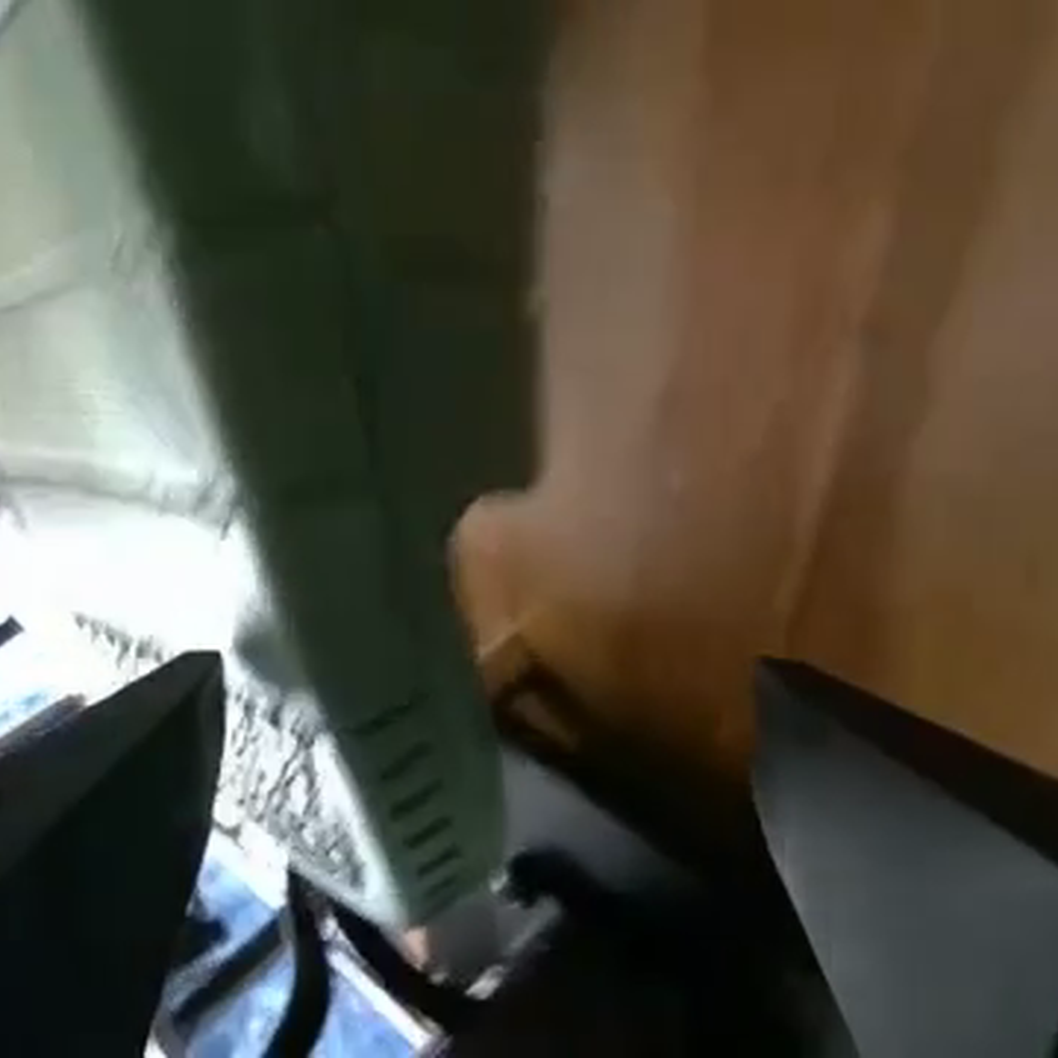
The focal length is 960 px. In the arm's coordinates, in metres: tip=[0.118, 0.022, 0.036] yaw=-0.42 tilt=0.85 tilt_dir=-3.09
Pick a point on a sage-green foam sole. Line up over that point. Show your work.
Sage-green foam sole: pixel (348, 530)
Spot straight below the gripper: (753, 497)
Error right in the picture ≈ -0.016 m
Error up in the picture ≈ 0.021 m, ignoring height (the point only appears below the landing spot because of the viewpoint)
Picture right, in the arm's axes = (cos(yaw), sin(yaw)) = (cos(-0.42), sin(-0.42)) = (0.913, -0.408)
Picture up, in the arm's axes = (-sin(yaw), cos(yaw)) = (0.408, 0.913)
Move = error right × picture right + error up × picture up = -0.016 × (0.913, -0.408) + 0.021 × (0.408, 0.913) = (-0.006, 0.026) m
Target = tip + move = (0.118, 0.022) + (-0.006, 0.026) = (0.112, 0.048) m
Length of the move = √((-0.006)² + 0.026²) = 0.027 m
Already lined up (within 0.02 m)? 0.027 ≥ 0.02, so no
